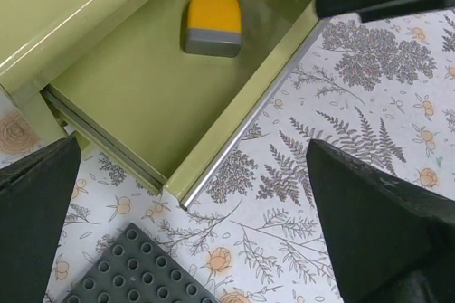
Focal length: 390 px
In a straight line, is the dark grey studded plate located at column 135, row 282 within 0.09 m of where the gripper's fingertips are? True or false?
False.

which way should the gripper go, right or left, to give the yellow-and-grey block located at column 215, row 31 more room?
Left.

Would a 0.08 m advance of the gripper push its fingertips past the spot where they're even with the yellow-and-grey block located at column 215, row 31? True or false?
False.

